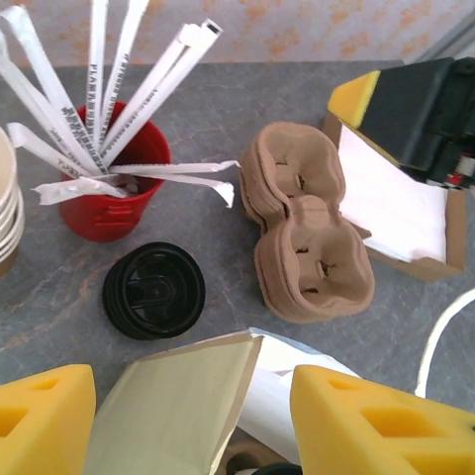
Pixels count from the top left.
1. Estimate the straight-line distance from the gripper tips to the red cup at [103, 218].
approx 269 mm
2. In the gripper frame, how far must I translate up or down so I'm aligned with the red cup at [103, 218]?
For the arm to point straight at the red cup at [103, 218], its up/down shift in the gripper's own frame is 63 mm down.
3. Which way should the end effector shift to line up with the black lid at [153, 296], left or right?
Going by the photo, left.
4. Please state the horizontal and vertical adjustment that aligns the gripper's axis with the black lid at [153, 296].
Move 37 mm to the left and 141 mm down.
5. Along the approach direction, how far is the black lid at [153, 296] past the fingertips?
Approximately 243 mm.
